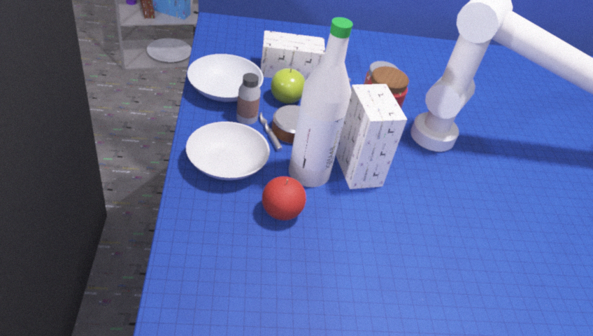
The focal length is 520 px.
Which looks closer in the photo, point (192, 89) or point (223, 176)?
point (223, 176)

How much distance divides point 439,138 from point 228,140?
41.1 cm

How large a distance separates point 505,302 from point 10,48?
972mm

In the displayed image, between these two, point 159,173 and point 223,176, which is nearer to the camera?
point 223,176

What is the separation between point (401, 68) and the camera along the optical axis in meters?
1.26

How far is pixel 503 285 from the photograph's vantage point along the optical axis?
82.7 centimetres

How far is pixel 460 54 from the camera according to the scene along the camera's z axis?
0.92 meters

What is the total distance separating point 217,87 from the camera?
1090 mm

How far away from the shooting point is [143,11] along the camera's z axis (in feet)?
7.82

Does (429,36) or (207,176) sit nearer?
(207,176)

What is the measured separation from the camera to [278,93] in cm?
105.4

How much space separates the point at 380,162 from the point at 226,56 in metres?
0.43

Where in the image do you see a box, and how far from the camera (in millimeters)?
(369,136), 850 millimeters

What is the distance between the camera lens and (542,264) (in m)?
0.87

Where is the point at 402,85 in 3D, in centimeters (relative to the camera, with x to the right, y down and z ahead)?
(18.8, -14.6, 92.5)

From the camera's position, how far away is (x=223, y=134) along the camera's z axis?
96.6 cm

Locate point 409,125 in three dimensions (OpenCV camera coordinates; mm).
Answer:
(238, -89, 1097)

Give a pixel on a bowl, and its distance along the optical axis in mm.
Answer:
[227, 150], 955 mm

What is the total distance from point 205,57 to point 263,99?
0.512 feet

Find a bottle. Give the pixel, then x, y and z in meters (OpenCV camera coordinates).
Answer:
[248, 99], at (-0.090, -0.129, 0.983)
